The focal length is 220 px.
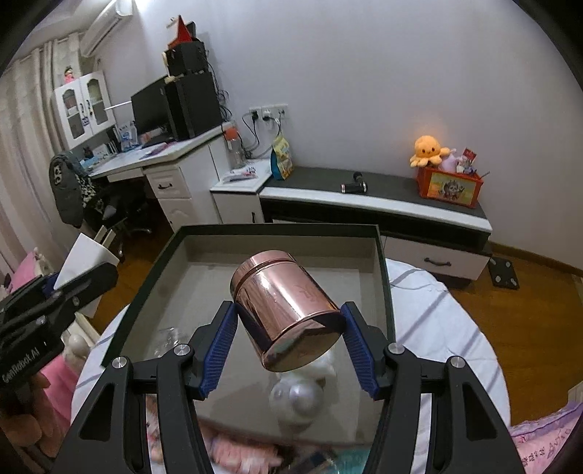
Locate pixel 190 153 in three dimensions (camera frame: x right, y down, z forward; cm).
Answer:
(-48.6, -48.9, 98.3)

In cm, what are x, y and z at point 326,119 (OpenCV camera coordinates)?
(21.1, -70.1, 104.2)

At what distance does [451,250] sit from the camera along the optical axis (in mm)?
851

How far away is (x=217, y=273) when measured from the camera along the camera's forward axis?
303mm

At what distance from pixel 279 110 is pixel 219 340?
51.19 inches

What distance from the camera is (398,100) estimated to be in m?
0.825

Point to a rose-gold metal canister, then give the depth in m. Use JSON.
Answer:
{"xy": [284, 310], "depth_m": 0.091}

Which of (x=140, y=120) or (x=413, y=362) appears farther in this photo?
(x=140, y=120)

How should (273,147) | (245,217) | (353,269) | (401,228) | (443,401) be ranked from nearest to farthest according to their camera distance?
(443,401)
(353,269)
(401,228)
(273,147)
(245,217)

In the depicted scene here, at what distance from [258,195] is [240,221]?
230mm

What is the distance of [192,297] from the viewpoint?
27.8 cm

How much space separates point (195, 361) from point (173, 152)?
109.0cm

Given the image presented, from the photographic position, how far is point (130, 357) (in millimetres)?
192

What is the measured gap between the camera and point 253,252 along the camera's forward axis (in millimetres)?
310

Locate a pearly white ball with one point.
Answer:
[297, 401]

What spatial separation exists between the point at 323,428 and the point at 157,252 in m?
1.730

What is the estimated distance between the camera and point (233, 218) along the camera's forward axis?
1259mm

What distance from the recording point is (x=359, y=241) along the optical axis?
0.269m

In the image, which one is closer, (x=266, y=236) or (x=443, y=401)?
(x=443, y=401)
